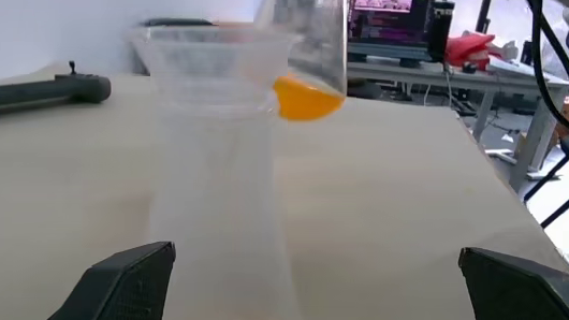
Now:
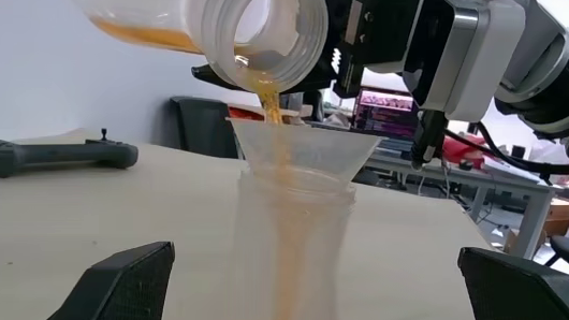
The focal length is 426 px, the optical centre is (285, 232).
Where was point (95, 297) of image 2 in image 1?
on the gripper
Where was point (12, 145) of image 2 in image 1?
out of view
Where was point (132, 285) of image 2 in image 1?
on the gripper
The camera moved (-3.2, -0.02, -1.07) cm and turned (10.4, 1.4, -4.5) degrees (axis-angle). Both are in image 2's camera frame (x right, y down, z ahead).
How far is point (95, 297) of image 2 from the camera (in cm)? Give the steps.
In image 1: it moves with the camera, so can't triangulate
Estimated depth ≈ 6.7 cm
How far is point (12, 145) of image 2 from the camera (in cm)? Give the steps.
In image 1: out of view, so can't triangulate
Estimated depth ≈ 54.4 cm
